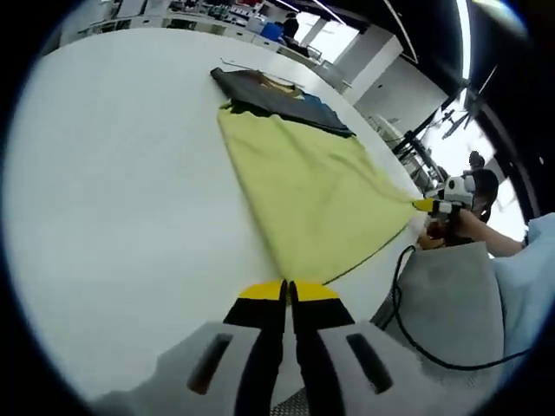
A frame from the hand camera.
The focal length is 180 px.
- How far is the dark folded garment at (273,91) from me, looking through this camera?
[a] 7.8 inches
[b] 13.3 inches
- b
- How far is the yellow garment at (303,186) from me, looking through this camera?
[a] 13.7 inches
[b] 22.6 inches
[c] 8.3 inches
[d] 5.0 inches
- c
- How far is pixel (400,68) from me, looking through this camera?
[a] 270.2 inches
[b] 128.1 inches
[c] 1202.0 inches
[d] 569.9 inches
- b
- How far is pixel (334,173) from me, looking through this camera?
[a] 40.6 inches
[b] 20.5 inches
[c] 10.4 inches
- c
